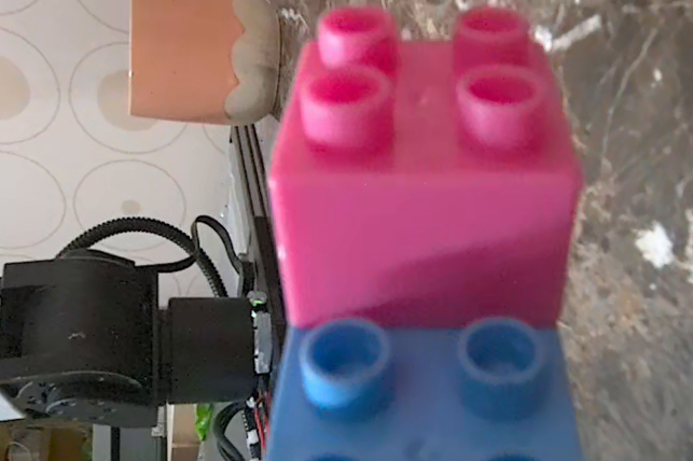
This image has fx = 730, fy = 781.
The real width of the pink brick at (427, 169) is roughly 0.031 m.
